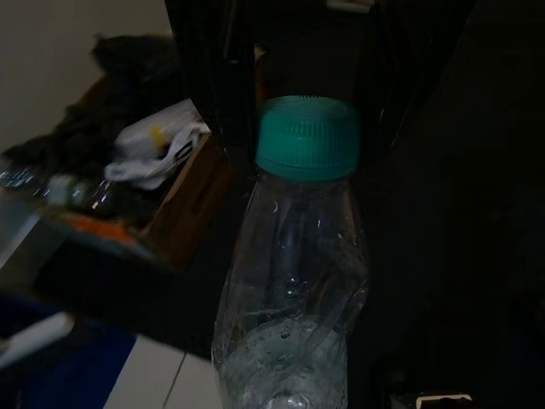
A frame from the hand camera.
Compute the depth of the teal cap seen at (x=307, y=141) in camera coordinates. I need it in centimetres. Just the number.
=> 7.8
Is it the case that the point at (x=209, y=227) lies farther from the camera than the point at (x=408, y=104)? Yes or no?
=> Yes.
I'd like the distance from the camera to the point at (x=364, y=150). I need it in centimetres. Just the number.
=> 9.1
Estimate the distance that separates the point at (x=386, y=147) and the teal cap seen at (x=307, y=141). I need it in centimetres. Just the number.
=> 2.4
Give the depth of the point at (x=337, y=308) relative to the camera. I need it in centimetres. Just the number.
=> 11.5
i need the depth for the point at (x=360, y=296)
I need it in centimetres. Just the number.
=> 12.1
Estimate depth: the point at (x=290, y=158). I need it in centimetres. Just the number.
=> 8.0
